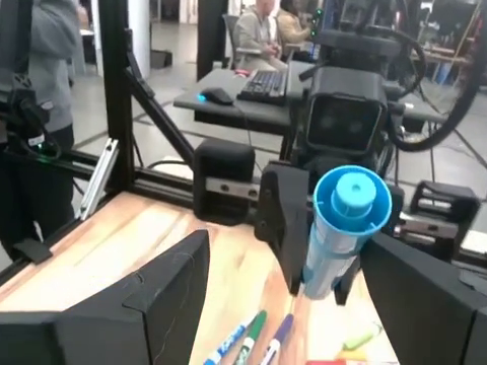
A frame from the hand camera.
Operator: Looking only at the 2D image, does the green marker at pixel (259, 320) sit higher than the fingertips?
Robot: no
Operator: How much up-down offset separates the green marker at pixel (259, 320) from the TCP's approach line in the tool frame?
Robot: down: 257 millimeters
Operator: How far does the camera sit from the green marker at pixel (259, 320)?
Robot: 420 millimeters
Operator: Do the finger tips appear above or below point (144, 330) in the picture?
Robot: above
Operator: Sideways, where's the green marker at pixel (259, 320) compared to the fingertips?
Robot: left: 3 millimeters
